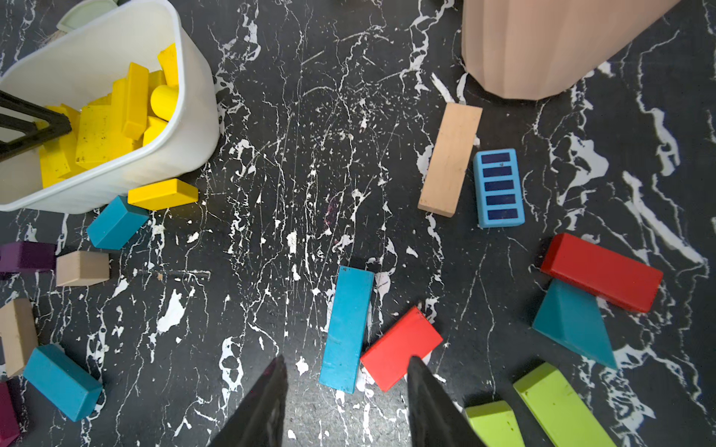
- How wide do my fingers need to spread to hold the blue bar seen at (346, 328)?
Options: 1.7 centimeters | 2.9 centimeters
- 2.9 centimeters
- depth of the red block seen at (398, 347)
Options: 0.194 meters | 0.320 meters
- 0.194 meters
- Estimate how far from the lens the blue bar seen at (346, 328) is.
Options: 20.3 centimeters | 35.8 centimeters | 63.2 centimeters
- 20.3 centimeters
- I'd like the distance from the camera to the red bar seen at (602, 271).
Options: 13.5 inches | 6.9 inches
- 6.9 inches
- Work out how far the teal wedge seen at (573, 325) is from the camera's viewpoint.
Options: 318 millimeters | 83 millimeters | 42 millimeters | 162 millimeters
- 162 millimeters
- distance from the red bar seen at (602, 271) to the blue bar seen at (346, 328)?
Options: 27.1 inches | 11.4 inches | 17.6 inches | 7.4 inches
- 7.4 inches
